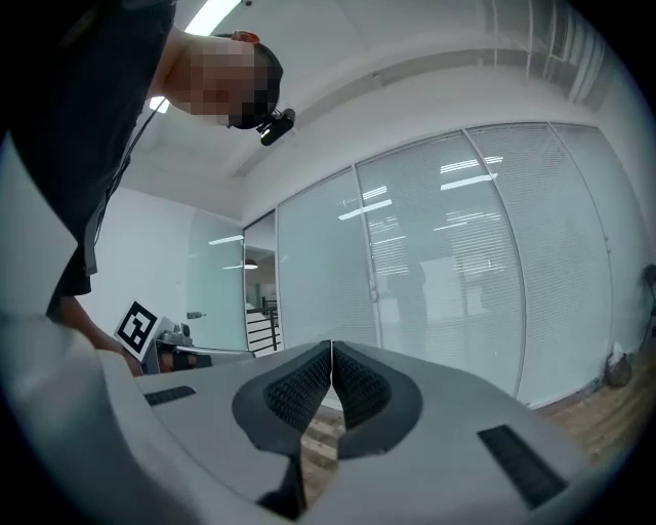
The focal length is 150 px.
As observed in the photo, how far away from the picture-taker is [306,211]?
4.813 feet

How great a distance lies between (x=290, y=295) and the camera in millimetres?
1445

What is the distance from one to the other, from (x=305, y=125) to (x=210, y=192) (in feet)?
5.65

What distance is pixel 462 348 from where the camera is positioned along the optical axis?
71.1cm

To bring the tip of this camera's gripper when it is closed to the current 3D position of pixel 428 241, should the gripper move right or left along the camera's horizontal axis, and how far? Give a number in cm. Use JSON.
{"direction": "right", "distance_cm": 64.8}

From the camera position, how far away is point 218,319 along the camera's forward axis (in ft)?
5.44

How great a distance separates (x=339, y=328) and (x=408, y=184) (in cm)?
121.6

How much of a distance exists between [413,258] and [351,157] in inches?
42.07

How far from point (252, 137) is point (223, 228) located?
1.31 m

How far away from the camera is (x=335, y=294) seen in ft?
3.96

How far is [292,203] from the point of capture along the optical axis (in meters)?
1.59

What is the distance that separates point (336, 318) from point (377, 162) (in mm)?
1332

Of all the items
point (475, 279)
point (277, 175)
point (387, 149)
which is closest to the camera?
point (475, 279)

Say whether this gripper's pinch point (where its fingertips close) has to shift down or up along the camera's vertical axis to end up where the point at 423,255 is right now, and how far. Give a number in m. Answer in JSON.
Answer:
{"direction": "up", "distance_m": 0.100}

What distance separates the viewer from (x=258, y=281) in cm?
184.4

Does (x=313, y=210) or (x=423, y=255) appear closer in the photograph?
(x=423, y=255)

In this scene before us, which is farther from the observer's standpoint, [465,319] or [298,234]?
[298,234]

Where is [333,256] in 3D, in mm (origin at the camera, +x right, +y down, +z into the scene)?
(25, -50, 1254)

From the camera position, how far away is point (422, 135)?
3.049 ft

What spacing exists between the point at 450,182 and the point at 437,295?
78.5cm

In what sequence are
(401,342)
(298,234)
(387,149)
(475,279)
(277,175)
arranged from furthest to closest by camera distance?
(277,175) > (298,234) > (387,149) > (401,342) > (475,279)

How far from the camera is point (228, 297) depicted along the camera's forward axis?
71.11 inches

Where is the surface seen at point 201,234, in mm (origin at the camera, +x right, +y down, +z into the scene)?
(-1680, -374, 1658)

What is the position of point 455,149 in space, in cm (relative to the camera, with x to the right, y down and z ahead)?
(93.7, -85.4, 81.3)

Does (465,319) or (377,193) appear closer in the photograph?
(465,319)

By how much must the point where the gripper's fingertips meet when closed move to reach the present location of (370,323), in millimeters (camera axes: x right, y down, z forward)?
(289, 375, 929)

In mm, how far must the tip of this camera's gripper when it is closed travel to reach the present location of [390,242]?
1044
